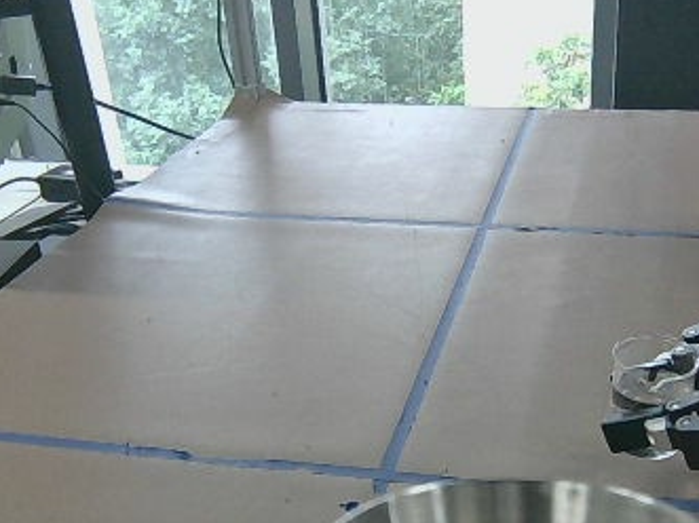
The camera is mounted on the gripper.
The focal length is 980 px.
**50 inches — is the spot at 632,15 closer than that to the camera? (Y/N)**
N

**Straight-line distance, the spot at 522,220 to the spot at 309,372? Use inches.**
13.0 inches

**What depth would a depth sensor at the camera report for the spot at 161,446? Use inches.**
25.9 inches

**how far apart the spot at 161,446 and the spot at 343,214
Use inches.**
16.2 inches

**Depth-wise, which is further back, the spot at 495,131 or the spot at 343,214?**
the spot at 495,131

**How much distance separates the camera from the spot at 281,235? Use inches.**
38.2 inches

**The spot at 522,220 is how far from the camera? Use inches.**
37.9 inches

